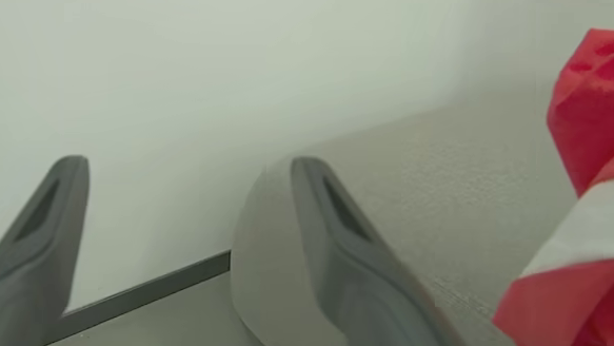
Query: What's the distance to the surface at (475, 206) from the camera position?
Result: About 58.6 cm.
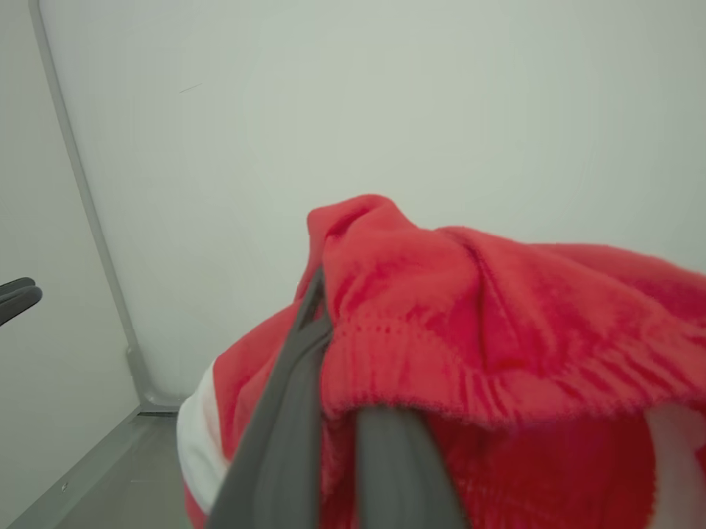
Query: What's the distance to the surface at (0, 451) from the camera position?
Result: About 64.8 cm.
